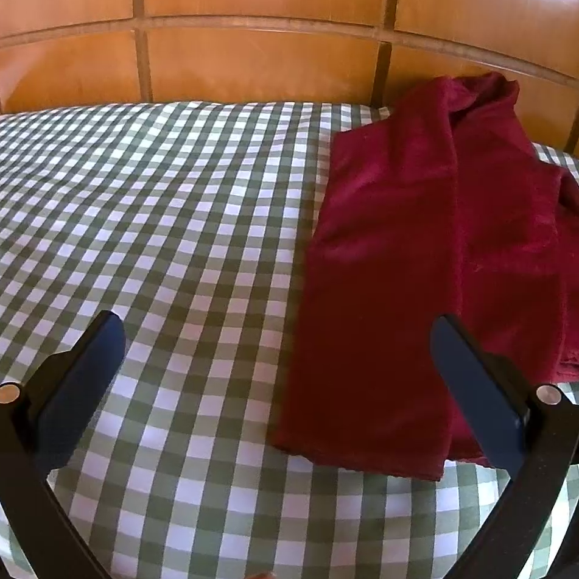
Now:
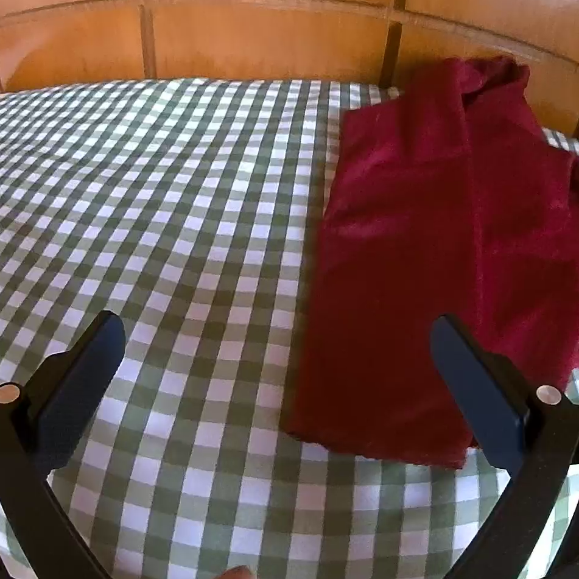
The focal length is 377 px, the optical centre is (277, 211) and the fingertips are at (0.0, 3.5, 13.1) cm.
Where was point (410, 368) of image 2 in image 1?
[391, 383]
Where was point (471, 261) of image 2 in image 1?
[453, 279]
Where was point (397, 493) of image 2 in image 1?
[378, 503]
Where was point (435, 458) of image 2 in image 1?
[413, 470]
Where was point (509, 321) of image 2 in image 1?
[488, 337]
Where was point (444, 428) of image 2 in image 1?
[422, 441]
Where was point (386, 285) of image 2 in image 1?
[371, 304]
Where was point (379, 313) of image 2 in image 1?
[363, 332]
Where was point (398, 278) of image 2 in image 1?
[382, 297]
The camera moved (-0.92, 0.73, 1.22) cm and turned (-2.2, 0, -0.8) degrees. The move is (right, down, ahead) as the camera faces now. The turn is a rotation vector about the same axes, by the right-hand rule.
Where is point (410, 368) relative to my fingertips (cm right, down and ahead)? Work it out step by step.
Match in image 1: (391, 383)
Lens distortion: too large to triangulate
Depth by eye ≈ 19.0 cm
Right of the camera ≈ 7.5 cm
Down from the camera ≈ 8.8 cm
From the fingertips = (right, down, depth) − fingertips = (7.5, 8.8, 19.0) − (0.0, 3.5, 13.1) = (7.5, 5.3, 5.9) cm
Would the fingertips close on that exact spot? no
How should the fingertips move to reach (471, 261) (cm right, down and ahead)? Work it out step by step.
Match in image 1: (453, 279)
Lens distortion: too large to triangulate
Depth by eye ≈ 23.5 cm
Right of the camera ≈ 13.4 cm
Down from the camera ≈ 3.4 cm
From the fingertips = (right, down, depth) − fingertips = (13.4, 3.4, 23.5) − (0.0, 3.5, 13.1) = (13.4, -0.1, 10.4) cm
Would the fingertips close on that exact spot? no
